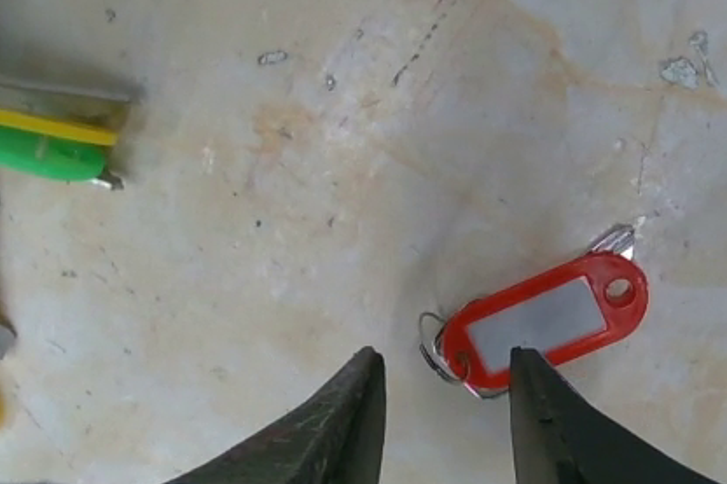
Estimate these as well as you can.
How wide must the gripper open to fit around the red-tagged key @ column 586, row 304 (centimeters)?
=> 2.2
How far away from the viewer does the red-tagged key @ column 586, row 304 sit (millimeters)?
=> 159
